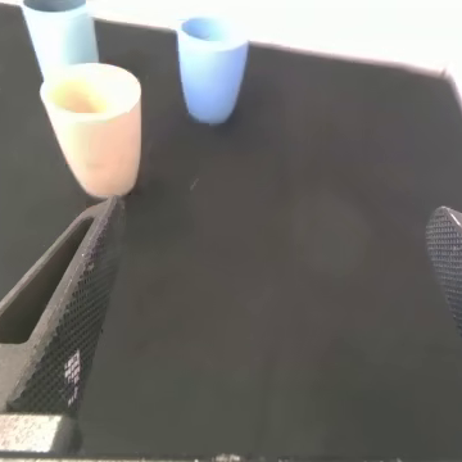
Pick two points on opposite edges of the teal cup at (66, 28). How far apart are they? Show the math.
Actual size ≈ 6.8 cm
Opposite edges: (31, 39), (93, 20)
Size in the image = √((93 − 31)² + (39 − 20)²) = 65 px
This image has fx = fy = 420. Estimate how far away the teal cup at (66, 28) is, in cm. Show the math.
Distance = focal length × actual size / size in the image = 420 × 6.8 / 65 = 43.9 cm
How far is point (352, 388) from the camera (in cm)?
31.3
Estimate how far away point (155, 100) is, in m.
0.520
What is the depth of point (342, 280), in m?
0.376
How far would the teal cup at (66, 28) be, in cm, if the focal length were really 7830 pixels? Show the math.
Distance = focal length × actual size / size in the image = 7830 × 6.8 / 65 = 819.1 cm
